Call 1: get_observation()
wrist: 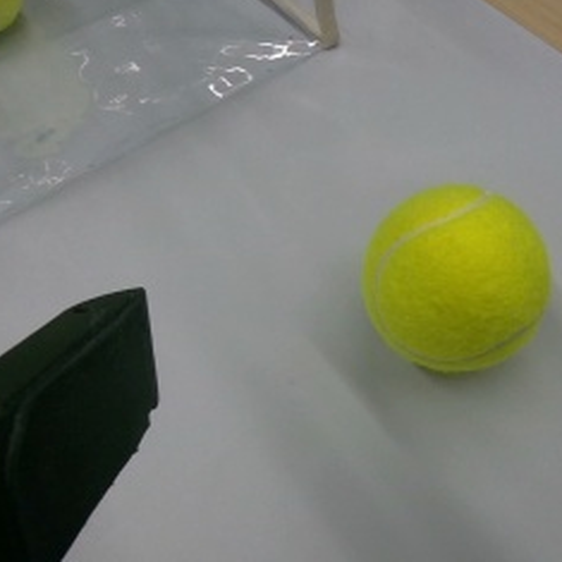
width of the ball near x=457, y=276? 6 cm
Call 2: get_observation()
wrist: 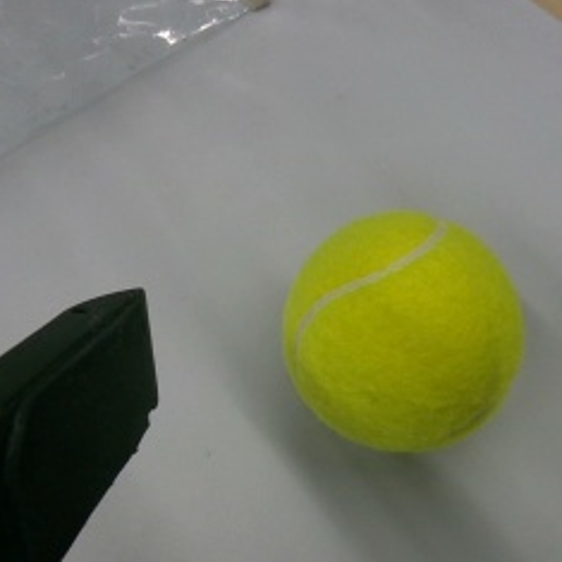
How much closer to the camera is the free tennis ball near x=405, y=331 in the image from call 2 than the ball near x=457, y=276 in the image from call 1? 4 cm
